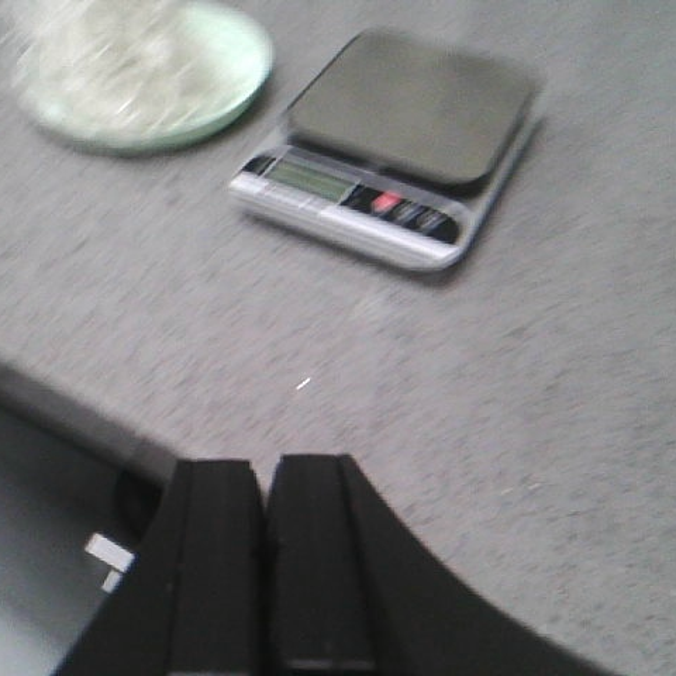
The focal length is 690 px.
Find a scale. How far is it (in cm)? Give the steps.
Position in the image: (389, 161)
Endpoints: (291, 106), (504, 182)
Span in pixels = sqrt((504 - 291)**2 + (182 - 106)**2) = 226 px
Physical span ~ 14.3 cm
Distance from the camera = focal length * physical span / span in pixels = 690 * 14.3 / 226 = 43.7 cm
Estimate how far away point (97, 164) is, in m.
0.475
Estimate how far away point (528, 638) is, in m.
0.070
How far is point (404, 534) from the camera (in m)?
0.089
